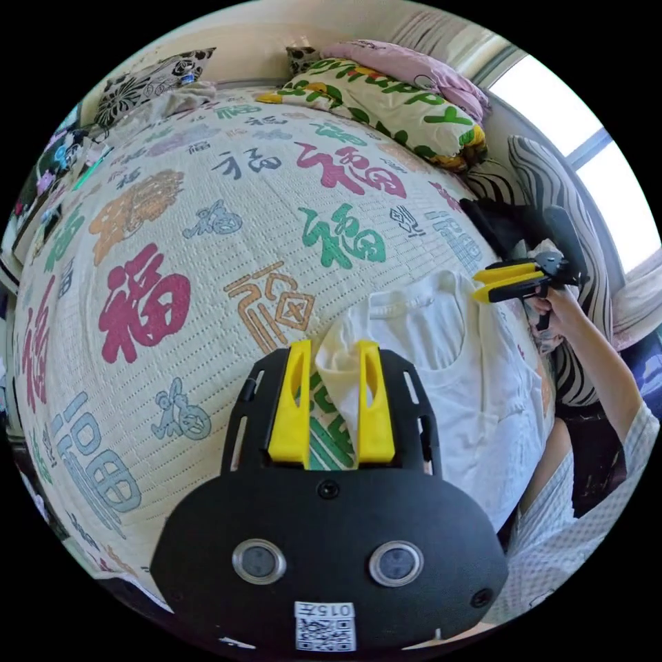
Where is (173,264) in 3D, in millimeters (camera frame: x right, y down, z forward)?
(-170, -77, 153)

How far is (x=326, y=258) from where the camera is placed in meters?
0.20

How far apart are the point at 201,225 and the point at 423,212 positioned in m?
0.37

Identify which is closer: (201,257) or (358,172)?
(201,257)

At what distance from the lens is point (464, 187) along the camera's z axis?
1.704ft

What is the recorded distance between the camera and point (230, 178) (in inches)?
7.82

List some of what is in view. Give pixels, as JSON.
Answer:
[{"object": "blown-out window", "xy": [587, 131]}]

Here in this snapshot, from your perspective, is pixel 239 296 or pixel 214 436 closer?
pixel 214 436

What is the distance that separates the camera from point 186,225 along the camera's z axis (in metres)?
0.17

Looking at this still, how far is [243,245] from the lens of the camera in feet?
0.59

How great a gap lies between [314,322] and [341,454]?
0.409 ft

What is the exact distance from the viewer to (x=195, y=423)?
129 millimetres

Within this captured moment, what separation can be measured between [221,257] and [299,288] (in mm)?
90

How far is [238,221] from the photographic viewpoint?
0.18 metres

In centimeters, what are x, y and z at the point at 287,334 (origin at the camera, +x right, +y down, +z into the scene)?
(-4.2, -0.3, 17.2)

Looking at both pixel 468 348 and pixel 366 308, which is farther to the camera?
pixel 468 348

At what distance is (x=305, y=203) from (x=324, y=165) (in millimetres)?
131

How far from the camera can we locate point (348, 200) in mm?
241
